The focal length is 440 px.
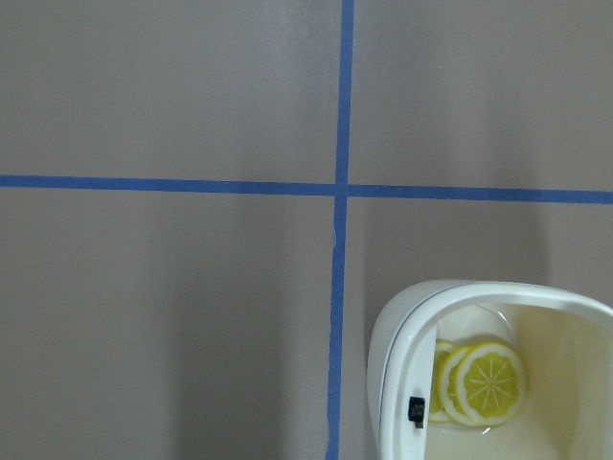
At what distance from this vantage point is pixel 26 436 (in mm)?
359

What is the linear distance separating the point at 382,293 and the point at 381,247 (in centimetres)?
3.7

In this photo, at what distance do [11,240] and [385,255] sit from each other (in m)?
0.311

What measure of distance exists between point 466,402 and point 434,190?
6.44 inches

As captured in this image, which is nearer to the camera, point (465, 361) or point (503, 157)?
point (465, 361)

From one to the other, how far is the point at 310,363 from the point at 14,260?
0.260 metres

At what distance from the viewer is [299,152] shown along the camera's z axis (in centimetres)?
36.4

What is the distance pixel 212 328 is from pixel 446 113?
25.9 centimetres

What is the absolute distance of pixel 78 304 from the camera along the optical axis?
364mm

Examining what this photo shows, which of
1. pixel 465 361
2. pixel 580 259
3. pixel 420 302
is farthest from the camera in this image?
pixel 580 259

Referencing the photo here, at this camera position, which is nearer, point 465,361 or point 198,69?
point 465,361

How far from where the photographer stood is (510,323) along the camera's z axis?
0.343 metres

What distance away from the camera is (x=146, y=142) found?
0.370 m

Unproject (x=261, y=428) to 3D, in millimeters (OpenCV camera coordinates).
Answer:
(-37, 159, 352)

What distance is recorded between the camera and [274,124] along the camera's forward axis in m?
0.367

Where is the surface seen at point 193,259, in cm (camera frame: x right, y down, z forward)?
(-9.3, 2.5, 36.2)

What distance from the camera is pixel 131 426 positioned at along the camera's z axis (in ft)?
1.168

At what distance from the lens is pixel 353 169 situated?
0.362 m

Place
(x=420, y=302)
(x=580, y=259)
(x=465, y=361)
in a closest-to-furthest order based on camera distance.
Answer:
1. (x=420, y=302)
2. (x=465, y=361)
3. (x=580, y=259)

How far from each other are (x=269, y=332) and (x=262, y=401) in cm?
5.5

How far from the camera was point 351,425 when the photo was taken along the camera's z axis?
13.75 inches

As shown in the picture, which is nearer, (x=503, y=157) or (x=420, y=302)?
(x=420, y=302)

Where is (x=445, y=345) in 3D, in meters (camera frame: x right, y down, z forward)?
(0.105, 0.089, 0.337)
